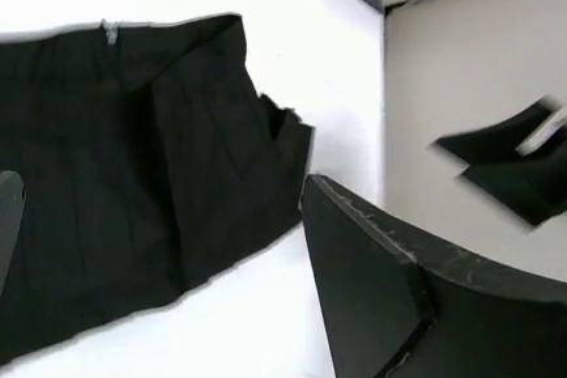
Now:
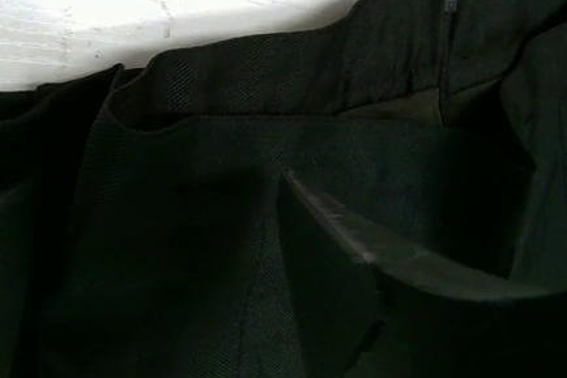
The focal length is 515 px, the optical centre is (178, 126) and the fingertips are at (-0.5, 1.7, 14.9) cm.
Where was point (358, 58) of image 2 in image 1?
[65, 62]
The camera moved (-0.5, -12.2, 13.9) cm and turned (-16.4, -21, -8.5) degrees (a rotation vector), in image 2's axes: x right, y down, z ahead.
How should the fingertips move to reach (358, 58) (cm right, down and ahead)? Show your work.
Match in image 1: (65, 62)
Lens distortion: small
With the camera's turn undone = (65, 62) rotated by (16.4, 21, 8.5) degrees = (279, -101)
Disparity in y = -101 - 58 = -159 px
Pixels from centre = -101 - 126 = -227 px
Depth = (focal length × move down - pixels from centre × move ahead) / disparity = (515 × (-12.2) - (-227) × 13.9) / (-159) = (-6283 - (-3155.3)) / (-159) = -3127.7 / (-159) = 19.7 cm
Right of the camera = (x - centre x) × depth / focal length = (358 - 178) × 19.7 / 515 = 6.9 cm
Down from the camera = (y - centre y) × depth / focal length = (58 - 126) × 19.7 / 515 = -2.6 cm
Offset = (right, down, depth) - fingertips = (6.9, -2.6, 19.7) - (-0.5, 1.7, 14.9) = (7.4, -4.3, 4.8) cm
Would the fingertips close on that exact spot? no
